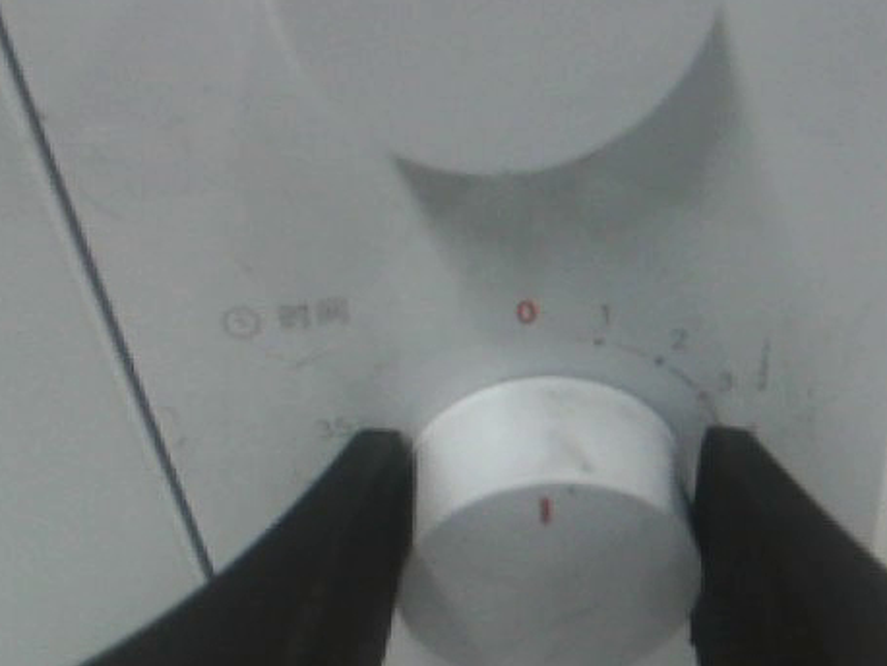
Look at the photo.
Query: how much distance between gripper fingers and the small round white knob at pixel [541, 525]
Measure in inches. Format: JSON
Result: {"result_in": 0.5}
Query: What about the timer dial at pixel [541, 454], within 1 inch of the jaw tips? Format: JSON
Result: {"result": true}
